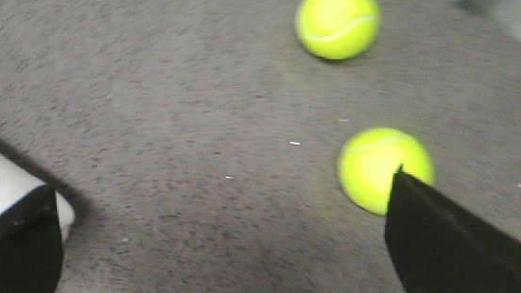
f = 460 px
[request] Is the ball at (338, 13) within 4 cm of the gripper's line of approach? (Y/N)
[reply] N
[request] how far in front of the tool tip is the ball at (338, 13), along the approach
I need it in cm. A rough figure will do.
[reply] Around 29 cm
